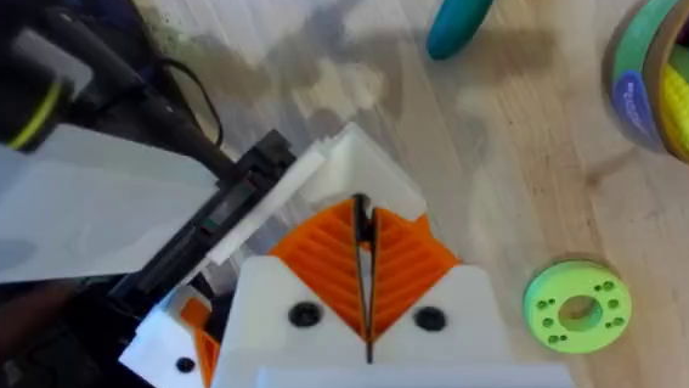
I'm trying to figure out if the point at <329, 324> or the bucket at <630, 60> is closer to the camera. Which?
the point at <329, 324>
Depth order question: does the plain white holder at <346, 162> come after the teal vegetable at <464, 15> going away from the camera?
nope
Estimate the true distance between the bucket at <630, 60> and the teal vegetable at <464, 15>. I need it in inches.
4.4 in
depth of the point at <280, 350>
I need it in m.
0.124 m
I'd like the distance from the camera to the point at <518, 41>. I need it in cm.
34.0 cm
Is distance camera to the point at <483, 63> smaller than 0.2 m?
nope
